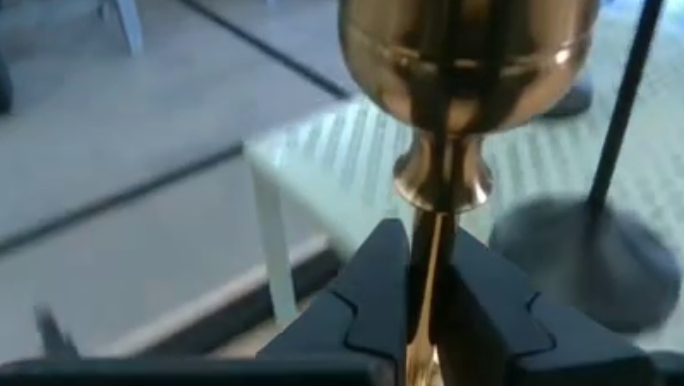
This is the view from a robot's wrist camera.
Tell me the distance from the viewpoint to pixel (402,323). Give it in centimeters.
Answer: 7
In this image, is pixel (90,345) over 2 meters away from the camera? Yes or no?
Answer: No.
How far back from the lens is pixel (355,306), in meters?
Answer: 0.07
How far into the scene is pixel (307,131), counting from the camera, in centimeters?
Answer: 29
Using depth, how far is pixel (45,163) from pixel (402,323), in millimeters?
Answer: 2184
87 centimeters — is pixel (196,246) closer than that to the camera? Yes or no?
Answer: No.
